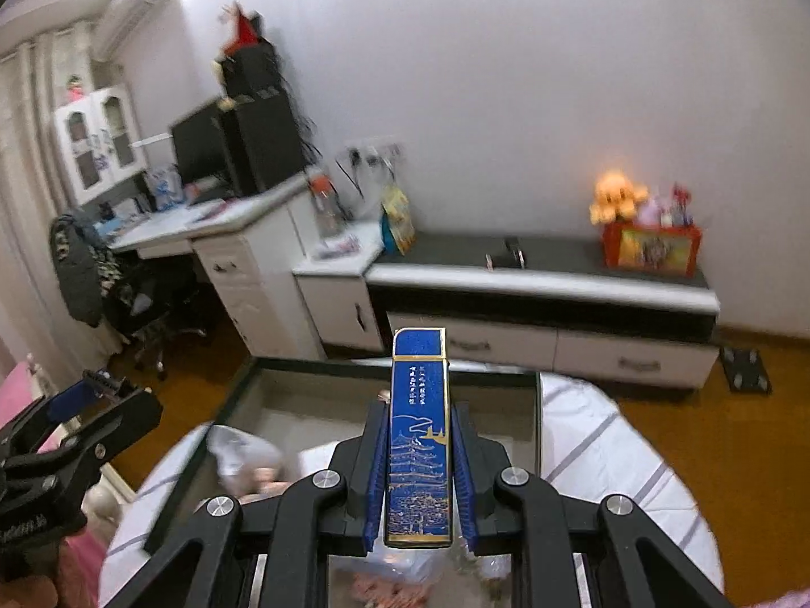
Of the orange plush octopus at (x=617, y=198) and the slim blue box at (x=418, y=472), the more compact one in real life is the slim blue box.
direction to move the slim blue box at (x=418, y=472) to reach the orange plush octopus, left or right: right
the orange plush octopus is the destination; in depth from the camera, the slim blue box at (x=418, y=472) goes farther
